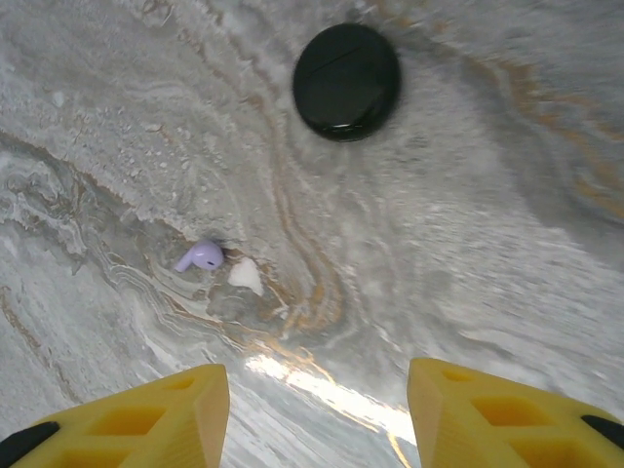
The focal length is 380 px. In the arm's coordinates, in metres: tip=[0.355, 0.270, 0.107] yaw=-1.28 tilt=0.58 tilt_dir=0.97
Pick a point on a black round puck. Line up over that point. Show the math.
Black round puck: at (345, 81)
Where the gripper would land: (390, 309)
Gap right in the image ~ -0.011 m
Gap up in the image ~ 0.098 m
Image right, in the arm's axes = (cos(yaw), sin(yaw)) = (cos(-1.28), sin(-1.28)) = (0.287, -0.958)
Image up, in the arm's axes = (-sin(yaw), cos(yaw)) = (0.958, 0.287)
Move = gap right * image right + gap up * image up = -0.011 * (0.287, -0.958) + 0.098 * (0.958, 0.287) = (0.091, 0.039) m
New position = tip + move = (0.355, 0.270) + (0.091, 0.039) = (0.446, 0.309) m
Distance to move = sqrt(0.091**2 + 0.039**2) = 0.099 m
Already lined up (within 0.02 m)? 0.099 >= 0.02, so no
